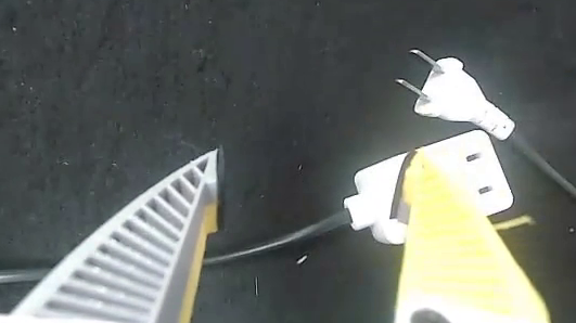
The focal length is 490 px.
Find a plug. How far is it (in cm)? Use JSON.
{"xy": [450, 97], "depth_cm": 18.9}
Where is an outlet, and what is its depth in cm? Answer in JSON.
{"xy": [470, 151], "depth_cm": 16.3}
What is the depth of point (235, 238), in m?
0.17
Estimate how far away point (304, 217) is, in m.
0.18
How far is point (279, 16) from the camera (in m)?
0.20
